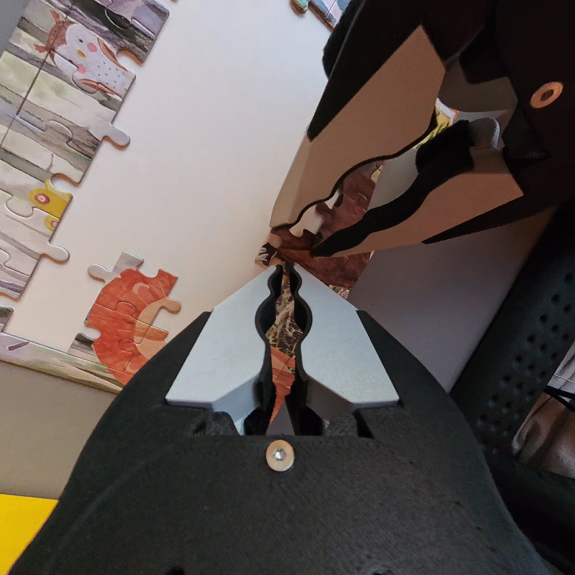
I need the actual distance from point (430, 86) to point (85, 374), not the on-screen one. Measure in centimetres. Return JSON.
Answer: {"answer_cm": 20.8}
Is point (85, 374) further back in the scene than point (430, 86)? Return JSON.
Answer: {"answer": true}
nearer the camera? point (275, 370) or point (80, 38)
Return JSON.
Answer: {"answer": "point (80, 38)"}
Please report the distance between the lens and point (506, 156). Measure in centimetres. Return JSON.
Answer: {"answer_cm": 8.6}
Could you estimate how far point (80, 396) is from the camera (centimetres)? Return JSON.
Answer: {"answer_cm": 14.5}
